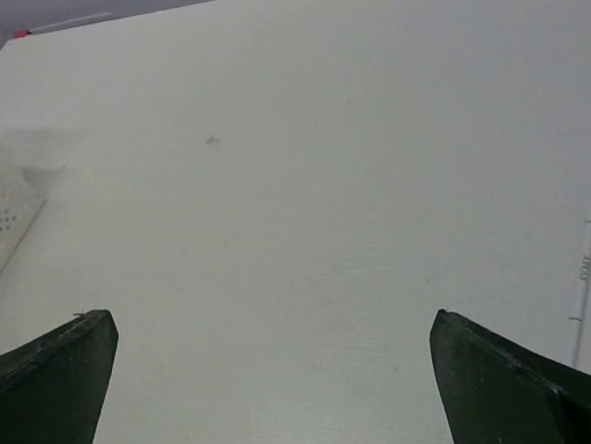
Input: What's the distance to point <119, 77> from the camera position?
Output: 67.3 cm
Input: Tell me by how much point <360, 261> is farther from the camera than point <505, 301>.
Output: 5.2 cm
Input: Estimate the distance from the camera to point <304, 315>.
Output: 38.9 cm
Input: Give me the direct distance from point <65, 146> to point <505, 301>.
Output: 51.1 cm
Input: Can you tell me whether point <520, 398> or point <186, 298> is closer to the camera?
Output: point <520, 398>
Input: In this image, is point <65, 146> over 30 cm away from the camera? (Y/N)
Output: Y
Input: Any idea how far point <304, 315> is from point <186, 298>?
Output: 10.5 cm
